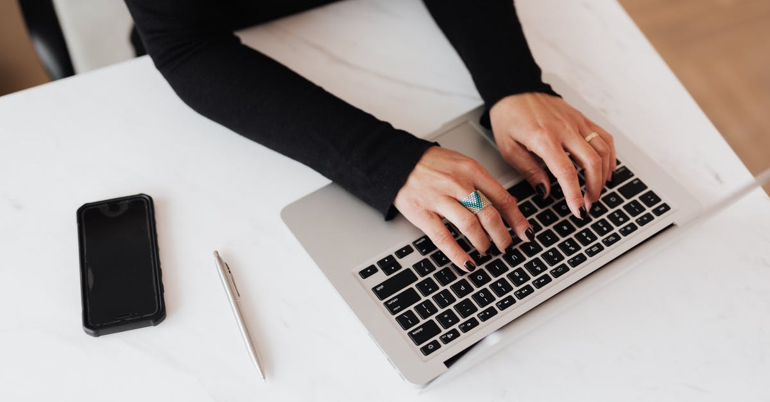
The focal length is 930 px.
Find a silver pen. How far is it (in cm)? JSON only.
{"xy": [237, 310], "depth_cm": 87.0}
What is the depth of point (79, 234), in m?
0.895
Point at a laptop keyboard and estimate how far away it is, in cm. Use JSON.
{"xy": [509, 270], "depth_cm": 89.4}
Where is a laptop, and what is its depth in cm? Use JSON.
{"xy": [503, 281], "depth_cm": 88.6}
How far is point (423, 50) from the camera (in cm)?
107.0
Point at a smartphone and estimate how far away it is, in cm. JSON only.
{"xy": [119, 265], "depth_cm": 88.3}
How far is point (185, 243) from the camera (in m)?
0.911
